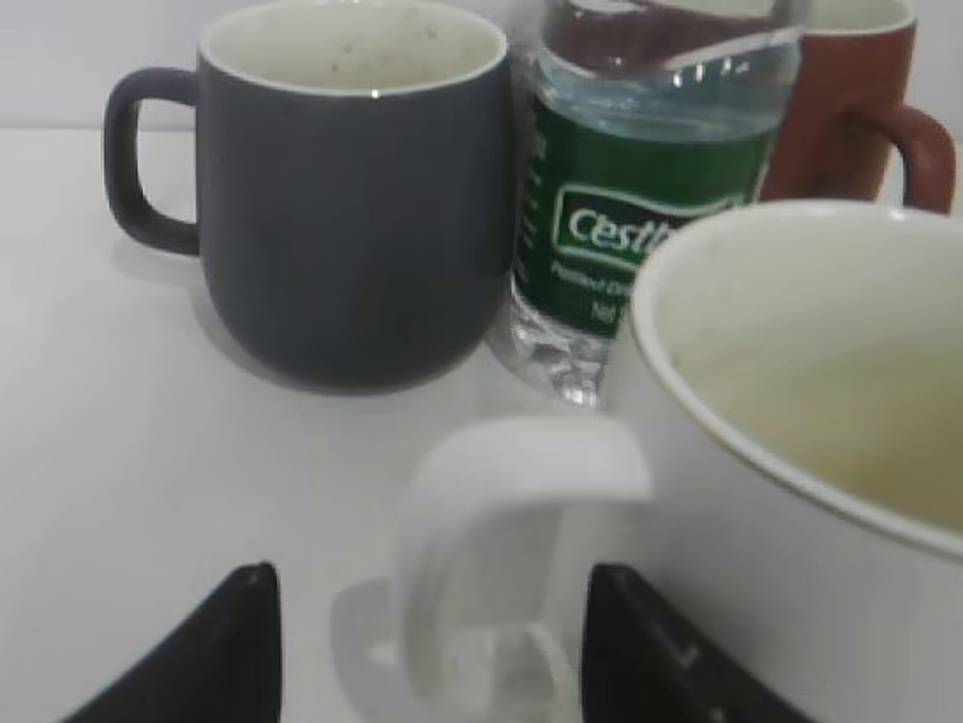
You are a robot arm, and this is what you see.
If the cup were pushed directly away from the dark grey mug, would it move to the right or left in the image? right
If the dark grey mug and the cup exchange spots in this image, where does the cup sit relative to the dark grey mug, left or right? left
